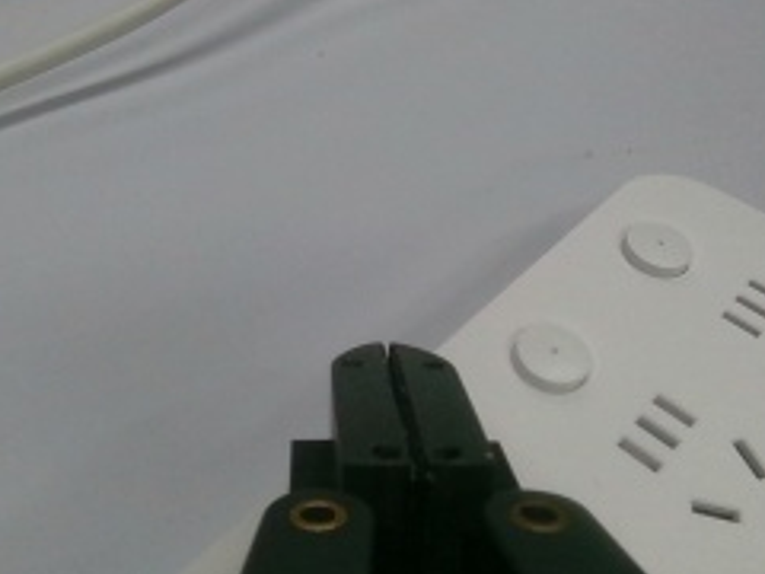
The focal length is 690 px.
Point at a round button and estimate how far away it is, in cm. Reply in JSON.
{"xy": [553, 358], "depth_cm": 12.7}
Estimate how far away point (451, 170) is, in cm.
21.0
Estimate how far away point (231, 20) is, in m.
0.256
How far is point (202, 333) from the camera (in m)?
0.168
